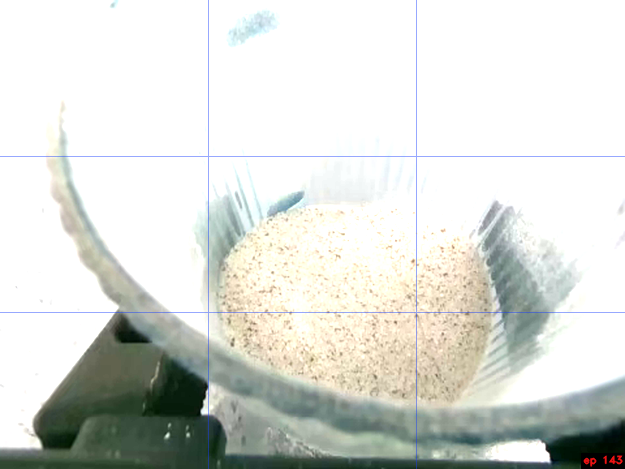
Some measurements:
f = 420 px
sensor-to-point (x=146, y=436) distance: 2.4 inches.
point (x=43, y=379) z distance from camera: 6.2 inches.
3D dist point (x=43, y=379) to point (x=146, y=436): 5.0 inches.
